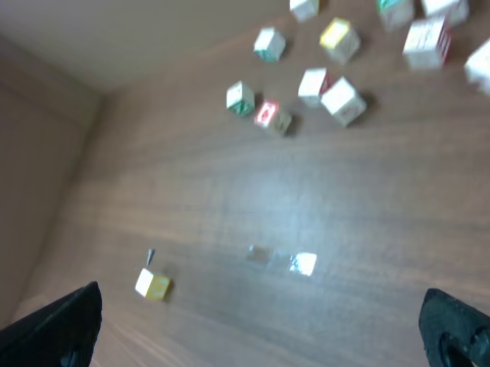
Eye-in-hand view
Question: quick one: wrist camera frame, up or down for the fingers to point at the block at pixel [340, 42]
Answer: up

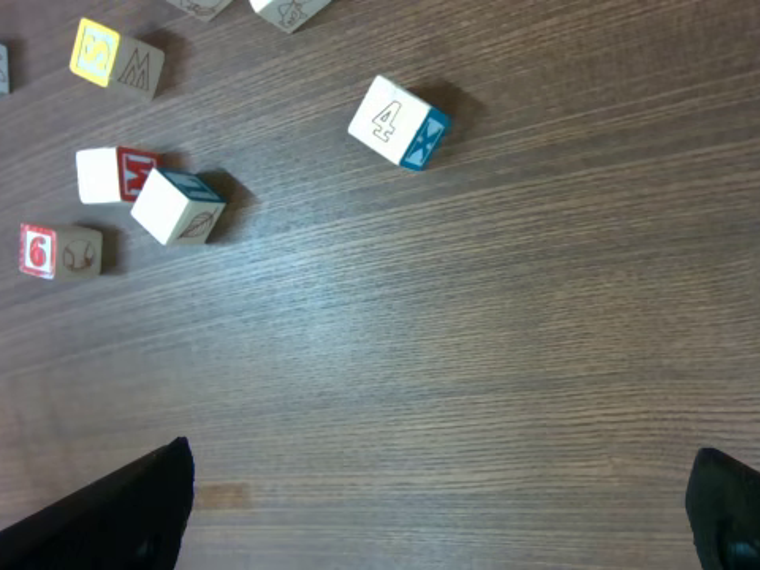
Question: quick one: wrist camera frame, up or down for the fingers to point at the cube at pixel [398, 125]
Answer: up

